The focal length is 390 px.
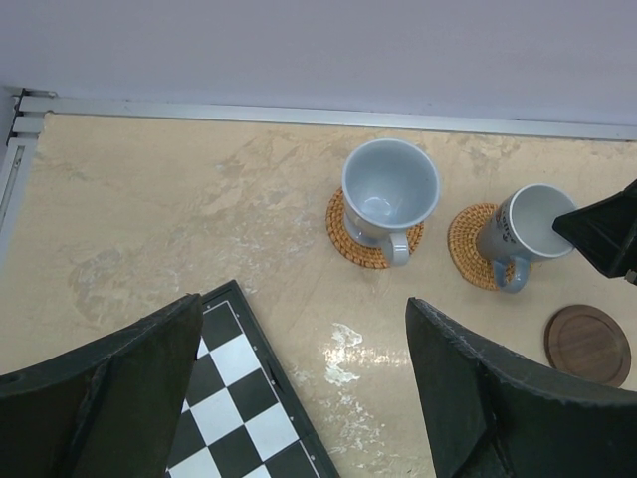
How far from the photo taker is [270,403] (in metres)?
0.348

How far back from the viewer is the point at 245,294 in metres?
0.398

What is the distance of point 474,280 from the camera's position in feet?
1.360

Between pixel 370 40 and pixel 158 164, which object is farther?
pixel 158 164

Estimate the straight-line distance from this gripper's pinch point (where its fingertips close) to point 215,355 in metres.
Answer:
0.243

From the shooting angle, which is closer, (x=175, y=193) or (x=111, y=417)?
(x=111, y=417)

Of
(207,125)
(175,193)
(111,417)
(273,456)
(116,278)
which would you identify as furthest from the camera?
(207,125)

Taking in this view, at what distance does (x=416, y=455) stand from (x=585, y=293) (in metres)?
0.255

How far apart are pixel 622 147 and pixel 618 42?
0.147 meters

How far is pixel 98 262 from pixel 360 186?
0.921ft

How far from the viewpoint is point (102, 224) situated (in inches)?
16.20

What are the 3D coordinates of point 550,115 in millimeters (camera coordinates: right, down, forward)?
(298, -167, 506)

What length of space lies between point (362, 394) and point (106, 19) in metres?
0.445

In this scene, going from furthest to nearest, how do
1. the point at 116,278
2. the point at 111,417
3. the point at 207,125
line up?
the point at 207,125 > the point at 116,278 > the point at 111,417

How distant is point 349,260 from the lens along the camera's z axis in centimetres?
41.6

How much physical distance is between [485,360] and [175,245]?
37.8cm

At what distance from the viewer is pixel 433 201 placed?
33.1cm

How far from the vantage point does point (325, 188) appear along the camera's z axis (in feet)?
1.449

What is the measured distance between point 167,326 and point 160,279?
0.310m

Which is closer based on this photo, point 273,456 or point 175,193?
point 273,456

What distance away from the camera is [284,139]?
459 mm

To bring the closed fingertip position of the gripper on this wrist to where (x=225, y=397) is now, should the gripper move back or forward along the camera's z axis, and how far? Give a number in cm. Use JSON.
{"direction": "forward", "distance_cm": 19.8}

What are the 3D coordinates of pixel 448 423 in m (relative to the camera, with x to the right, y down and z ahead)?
(0.032, 0.047, 0.099)

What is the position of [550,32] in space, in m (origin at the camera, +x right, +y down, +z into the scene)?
(0.227, -0.210, 0.385)

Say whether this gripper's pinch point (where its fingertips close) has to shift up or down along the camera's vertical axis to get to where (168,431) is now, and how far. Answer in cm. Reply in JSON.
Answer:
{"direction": "down", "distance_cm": 3.2}

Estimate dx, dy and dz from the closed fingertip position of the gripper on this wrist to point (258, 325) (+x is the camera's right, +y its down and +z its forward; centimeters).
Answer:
(-5.5, 5.5, 22.2)

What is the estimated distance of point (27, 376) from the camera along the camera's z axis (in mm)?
73
